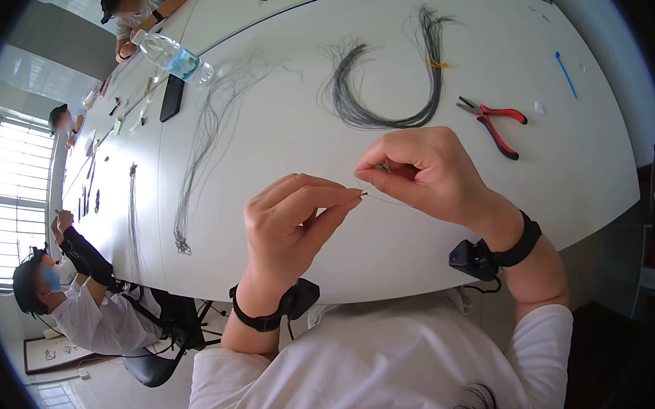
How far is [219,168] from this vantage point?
382mm

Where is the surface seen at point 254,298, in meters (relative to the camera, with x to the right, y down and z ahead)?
(-0.074, 0.097, 0.213)

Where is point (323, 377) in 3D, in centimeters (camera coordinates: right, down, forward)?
(-0.2, 17.2, 18.1)

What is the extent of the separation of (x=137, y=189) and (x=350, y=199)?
0.624 m

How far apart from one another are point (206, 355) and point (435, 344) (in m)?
0.296

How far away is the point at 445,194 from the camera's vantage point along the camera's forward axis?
16.2 centimetres

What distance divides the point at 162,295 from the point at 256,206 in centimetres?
105.0

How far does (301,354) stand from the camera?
218mm

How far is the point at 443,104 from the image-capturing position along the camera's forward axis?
284 millimetres

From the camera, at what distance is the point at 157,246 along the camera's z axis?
1.413 feet

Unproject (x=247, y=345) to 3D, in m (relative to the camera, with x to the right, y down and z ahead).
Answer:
(-0.108, 0.196, 0.260)

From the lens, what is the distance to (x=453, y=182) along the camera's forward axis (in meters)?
0.156

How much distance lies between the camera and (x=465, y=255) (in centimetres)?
21.8

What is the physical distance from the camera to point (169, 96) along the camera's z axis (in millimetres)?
447

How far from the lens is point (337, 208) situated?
185 millimetres
